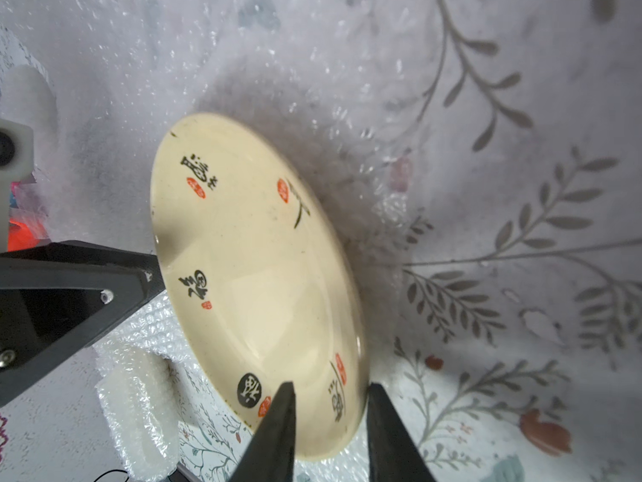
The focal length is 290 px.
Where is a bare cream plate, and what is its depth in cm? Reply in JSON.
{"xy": [258, 281], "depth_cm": 14.8}
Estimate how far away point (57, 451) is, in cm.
60.8
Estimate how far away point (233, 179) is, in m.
0.13
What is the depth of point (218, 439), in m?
0.28
